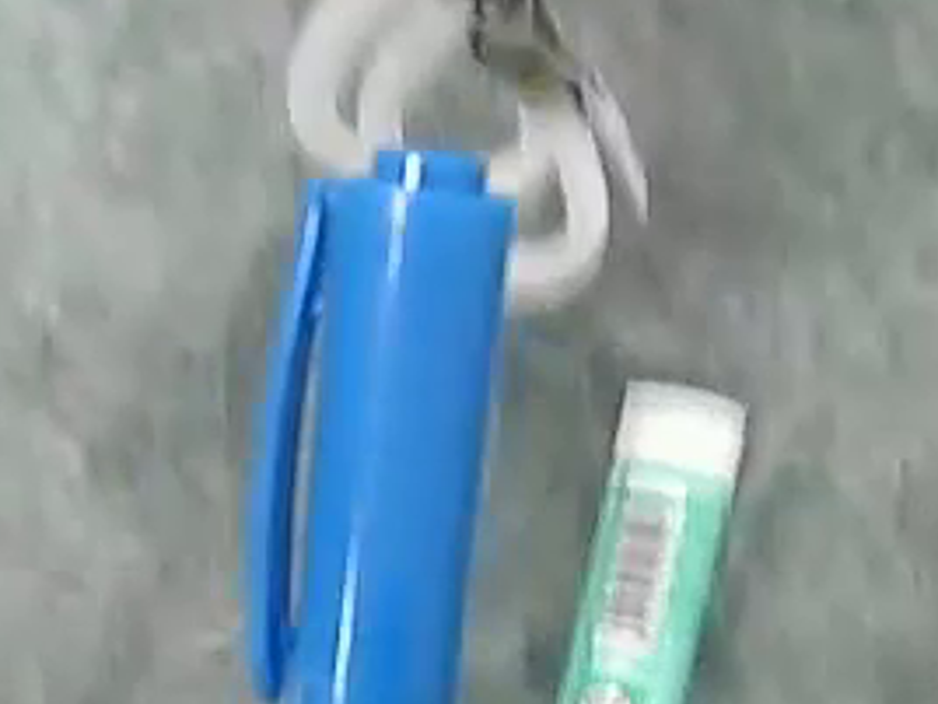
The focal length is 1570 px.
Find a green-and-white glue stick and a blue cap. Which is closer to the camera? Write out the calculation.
Green-and-white glue stick: pixel (680, 446), depth ≈ 24.7 cm
Blue cap: pixel (400, 253), depth ≈ 10.7 cm
Compare the depths: 10.7 < 24.7
Closer to the camera: blue cap
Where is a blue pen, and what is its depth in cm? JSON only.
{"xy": [390, 323], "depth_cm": 10.8}
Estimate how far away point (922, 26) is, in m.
0.263
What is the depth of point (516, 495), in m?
0.262
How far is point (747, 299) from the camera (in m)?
0.262
